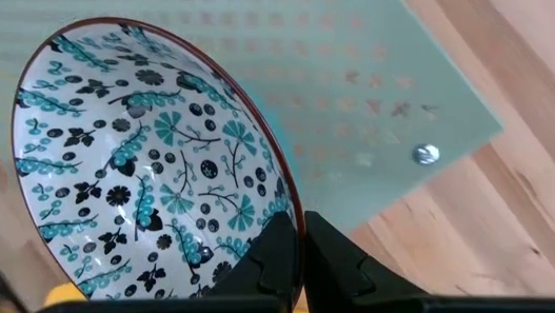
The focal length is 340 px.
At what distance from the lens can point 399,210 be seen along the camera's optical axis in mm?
305

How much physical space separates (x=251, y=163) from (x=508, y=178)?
24.2 cm

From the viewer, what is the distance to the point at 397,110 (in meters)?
0.147

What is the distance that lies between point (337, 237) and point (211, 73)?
5.8 centimetres

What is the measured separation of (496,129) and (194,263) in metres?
0.138

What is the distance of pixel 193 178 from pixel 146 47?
5.9 cm

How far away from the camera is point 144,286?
0.476 ft

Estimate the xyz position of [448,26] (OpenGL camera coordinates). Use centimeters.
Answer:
(13.0, 9.9, -26.7)

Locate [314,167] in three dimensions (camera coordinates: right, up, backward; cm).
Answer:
(1.7, -0.5, -16.1)

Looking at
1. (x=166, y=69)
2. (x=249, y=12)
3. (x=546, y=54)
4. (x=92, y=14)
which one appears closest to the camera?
(x=166, y=69)

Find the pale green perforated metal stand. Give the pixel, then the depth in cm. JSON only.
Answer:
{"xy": [367, 71], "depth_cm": 14.6}

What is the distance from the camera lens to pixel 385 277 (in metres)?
0.064

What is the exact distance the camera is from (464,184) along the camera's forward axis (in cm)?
28.7

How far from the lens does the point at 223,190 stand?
0.146 meters

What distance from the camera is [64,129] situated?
0.139 metres

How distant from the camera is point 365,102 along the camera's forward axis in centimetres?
14.9

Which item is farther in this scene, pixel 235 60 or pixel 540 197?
pixel 540 197

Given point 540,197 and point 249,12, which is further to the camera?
point 540,197
